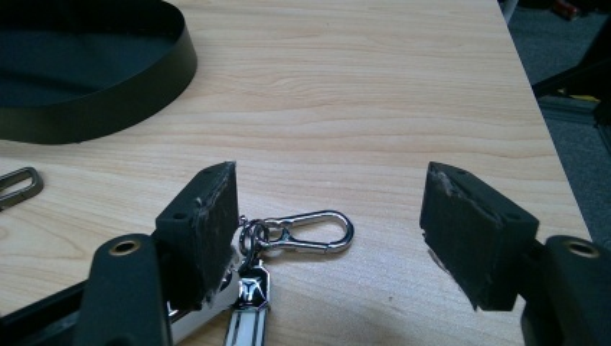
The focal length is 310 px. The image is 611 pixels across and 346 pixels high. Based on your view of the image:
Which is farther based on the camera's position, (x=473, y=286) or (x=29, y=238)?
(x=29, y=238)

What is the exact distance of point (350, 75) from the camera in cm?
23.4

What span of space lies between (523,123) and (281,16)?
230mm

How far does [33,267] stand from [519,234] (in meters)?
0.20

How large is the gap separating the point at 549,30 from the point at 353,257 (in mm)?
1697

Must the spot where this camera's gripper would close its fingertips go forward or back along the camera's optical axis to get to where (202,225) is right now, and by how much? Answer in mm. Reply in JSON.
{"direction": "back", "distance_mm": 42}

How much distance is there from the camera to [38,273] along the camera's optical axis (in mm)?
146

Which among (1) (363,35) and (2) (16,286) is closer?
(2) (16,286)

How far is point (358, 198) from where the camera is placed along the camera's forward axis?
16.2 cm

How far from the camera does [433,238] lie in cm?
9.2

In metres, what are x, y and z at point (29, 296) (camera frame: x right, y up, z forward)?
(-0.123, -0.055, 0.139)

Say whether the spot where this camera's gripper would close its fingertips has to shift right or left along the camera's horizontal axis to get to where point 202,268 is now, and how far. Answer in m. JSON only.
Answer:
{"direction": "left", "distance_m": 0.032}

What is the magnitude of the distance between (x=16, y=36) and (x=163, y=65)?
0.720 ft

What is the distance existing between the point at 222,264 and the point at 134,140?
6.02 inches

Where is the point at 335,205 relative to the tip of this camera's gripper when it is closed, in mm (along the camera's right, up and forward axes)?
(6, -10, 48)

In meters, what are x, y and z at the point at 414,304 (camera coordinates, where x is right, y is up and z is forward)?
(0.044, -0.053, 0.126)

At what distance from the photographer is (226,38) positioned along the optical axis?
284mm

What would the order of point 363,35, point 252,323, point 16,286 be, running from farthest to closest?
point 363,35
point 16,286
point 252,323

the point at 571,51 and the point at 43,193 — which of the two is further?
the point at 571,51

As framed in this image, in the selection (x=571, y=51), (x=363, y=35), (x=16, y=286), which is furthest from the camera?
(x=571, y=51)

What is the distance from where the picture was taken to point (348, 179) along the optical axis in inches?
6.69

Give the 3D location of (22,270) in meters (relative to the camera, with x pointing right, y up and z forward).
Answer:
(-0.134, -0.046, 0.147)

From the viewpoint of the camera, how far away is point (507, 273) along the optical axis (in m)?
0.07

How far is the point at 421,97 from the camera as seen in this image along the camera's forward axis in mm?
212

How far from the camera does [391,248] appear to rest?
0.14m

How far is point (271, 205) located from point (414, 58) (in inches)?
6.66

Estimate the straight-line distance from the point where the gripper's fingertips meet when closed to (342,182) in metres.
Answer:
0.06
